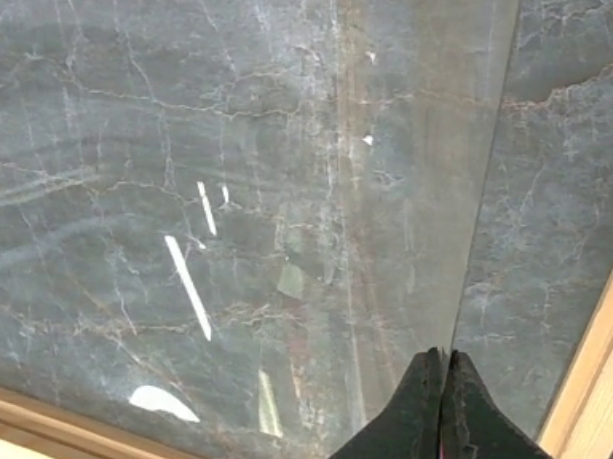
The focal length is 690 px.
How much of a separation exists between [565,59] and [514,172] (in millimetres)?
34

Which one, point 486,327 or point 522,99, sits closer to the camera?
point 522,99

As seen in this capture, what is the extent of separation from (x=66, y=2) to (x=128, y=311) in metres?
0.108

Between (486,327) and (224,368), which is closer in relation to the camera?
(486,327)

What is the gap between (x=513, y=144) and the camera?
7.47 inches

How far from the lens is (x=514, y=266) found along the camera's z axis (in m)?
0.205

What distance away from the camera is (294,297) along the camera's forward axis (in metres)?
0.242

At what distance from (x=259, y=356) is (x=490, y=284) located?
94 millimetres

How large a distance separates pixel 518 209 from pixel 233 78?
3.62 inches

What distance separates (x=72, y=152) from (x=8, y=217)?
4.4 cm

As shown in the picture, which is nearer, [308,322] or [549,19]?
[549,19]

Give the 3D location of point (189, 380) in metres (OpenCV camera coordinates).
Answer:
(-0.044, 0.059, 0.279)

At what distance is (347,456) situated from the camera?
3.44 inches

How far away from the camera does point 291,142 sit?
8.54 inches

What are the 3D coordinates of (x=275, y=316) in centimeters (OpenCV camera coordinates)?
(-1.0, 3.1, 24.9)

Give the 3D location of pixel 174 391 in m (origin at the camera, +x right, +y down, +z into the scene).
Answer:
(-0.050, 0.064, 0.284)

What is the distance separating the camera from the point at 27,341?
0.302 meters

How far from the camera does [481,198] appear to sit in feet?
0.656

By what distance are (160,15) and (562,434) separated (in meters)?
0.183

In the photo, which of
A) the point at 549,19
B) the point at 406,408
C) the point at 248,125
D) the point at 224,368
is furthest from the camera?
the point at 224,368

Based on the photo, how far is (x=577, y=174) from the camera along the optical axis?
0.608 feet

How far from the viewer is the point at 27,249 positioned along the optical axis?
0.913ft

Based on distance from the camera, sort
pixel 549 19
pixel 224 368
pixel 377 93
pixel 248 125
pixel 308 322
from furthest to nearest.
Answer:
pixel 224 368
pixel 308 322
pixel 248 125
pixel 377 93
pixel 549 19
